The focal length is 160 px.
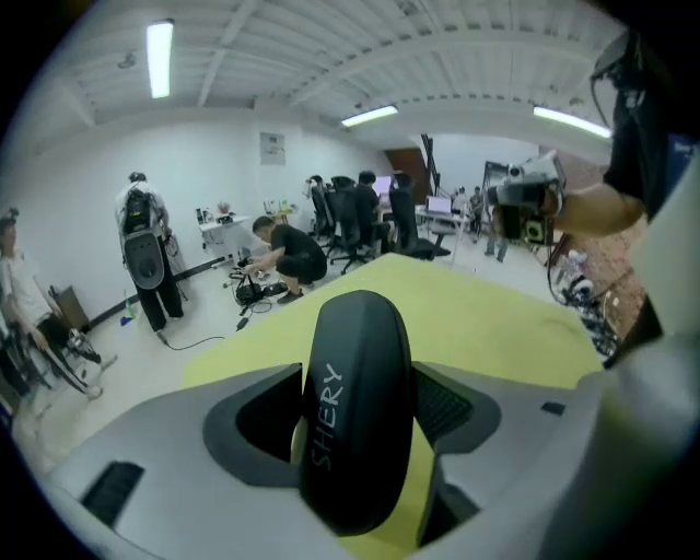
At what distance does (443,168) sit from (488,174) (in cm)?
157.8

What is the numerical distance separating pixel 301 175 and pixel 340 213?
6.946 ft

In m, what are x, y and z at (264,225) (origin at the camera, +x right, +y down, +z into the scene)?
(-0.842, -0.494, 1.373)

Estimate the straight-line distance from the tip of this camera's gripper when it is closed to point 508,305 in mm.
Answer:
579

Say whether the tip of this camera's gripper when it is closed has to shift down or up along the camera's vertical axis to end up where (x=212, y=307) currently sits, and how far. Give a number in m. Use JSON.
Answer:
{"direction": "down", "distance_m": 0.278}

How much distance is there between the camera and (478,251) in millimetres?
3101

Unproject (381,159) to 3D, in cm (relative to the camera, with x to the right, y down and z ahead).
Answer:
(83.8, -387.0, 458.0)

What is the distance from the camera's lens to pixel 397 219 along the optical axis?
153.7cm

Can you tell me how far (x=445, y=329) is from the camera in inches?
14.37

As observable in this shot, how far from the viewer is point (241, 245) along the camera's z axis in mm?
2757

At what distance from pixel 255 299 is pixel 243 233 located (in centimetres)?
185.1

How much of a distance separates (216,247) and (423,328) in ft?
11.234

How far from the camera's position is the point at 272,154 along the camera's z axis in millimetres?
2474

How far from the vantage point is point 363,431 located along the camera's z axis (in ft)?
0.256

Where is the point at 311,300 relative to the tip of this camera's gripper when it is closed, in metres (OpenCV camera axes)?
(-0.139, 0.010, 0.371)

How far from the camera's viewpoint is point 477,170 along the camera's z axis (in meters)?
4.168

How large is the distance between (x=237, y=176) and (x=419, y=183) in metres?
5.207

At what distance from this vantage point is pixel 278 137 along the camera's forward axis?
7.857 ft

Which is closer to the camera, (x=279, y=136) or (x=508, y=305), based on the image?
(x=508, y=305)

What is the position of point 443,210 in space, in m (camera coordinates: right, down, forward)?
(1.246, -0.969, 2.063)

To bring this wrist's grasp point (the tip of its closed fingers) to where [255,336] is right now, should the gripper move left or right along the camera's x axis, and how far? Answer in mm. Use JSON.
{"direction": "left", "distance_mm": 249}

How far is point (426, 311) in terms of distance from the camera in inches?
16.89

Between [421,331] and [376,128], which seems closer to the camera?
[421,331]

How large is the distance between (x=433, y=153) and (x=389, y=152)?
167.5cm

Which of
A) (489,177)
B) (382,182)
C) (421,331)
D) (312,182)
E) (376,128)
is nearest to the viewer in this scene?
(421,331)

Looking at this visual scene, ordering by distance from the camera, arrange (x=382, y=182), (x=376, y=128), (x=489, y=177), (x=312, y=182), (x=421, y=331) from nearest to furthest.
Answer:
(x=421, y=331), (x=312, y=182), (x=382, y=182), (x=376, y=128), (x=489, y=177)
